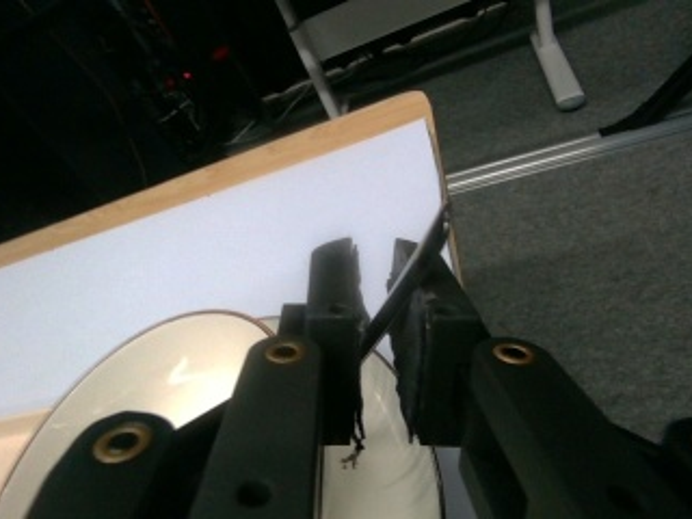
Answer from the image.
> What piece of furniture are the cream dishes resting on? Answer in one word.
Table
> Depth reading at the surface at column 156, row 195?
The depth is 51.2 cm.
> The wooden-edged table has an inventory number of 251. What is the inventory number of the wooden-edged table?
251
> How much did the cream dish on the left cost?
Can't tell from the photo.
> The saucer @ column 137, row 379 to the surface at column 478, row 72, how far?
About 173.0 cm, straight-line.
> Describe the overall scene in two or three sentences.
A black two-fingered gripper reaches over a table with a white surface and a light wooden edge, with a thin dark utensil-like object at its fingers. Cream-coloured round dishes with dark rims sit below the gripper. Beyond the table are a grey carpeted floor, pale metal furniture legs and a dark area with small red lights.
